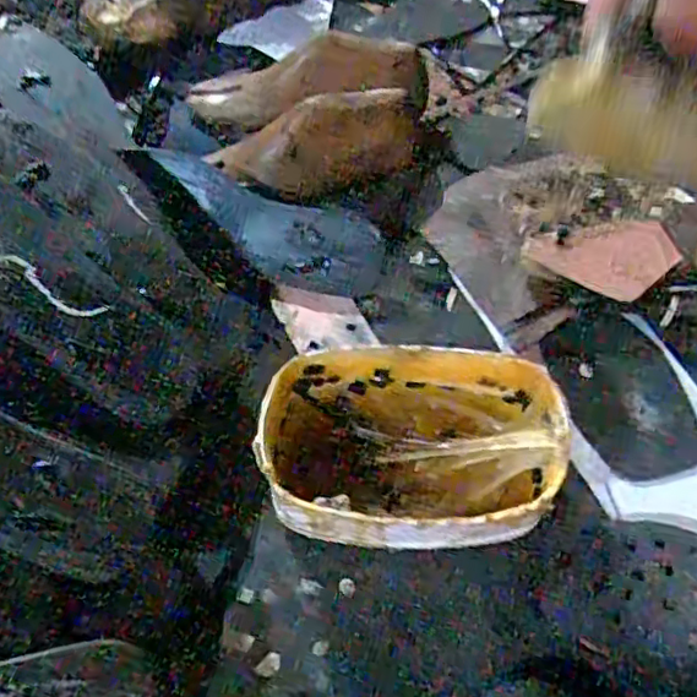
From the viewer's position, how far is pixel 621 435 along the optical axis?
56.0cm

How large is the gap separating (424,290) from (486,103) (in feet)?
0.918

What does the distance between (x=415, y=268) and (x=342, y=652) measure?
316 mm

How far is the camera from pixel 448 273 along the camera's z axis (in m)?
0.621

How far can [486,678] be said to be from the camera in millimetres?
467

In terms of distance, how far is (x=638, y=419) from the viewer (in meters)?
0.565

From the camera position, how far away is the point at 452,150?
66.9 cm

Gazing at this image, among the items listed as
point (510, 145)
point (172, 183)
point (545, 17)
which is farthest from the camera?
point (545, 17)

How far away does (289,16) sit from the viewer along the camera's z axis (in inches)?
30.37

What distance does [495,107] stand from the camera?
76.7cm

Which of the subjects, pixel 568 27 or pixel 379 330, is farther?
pixel 568 27

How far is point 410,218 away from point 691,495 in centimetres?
31.7

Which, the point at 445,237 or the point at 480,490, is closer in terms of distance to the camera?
the point at 480,490

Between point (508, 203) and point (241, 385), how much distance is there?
0.300 metres

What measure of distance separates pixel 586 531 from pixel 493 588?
7.9 centimetres

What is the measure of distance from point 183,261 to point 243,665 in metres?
0.310

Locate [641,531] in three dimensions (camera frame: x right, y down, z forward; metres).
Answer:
(0.206, 0.128, 0.510)

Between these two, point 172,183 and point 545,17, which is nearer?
point 172,183

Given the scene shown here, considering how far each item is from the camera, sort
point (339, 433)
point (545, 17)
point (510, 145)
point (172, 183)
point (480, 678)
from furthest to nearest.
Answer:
point (545, 17) > point (510, 145) > point (172, 183) > point (339, 433) > point (480, 678)

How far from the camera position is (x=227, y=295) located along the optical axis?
58.9 centimetres

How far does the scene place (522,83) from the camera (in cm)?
77.3

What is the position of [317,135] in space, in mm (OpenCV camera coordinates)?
(-28, -192, 628)

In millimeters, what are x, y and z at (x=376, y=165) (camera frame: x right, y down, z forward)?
(26, -168, 646)
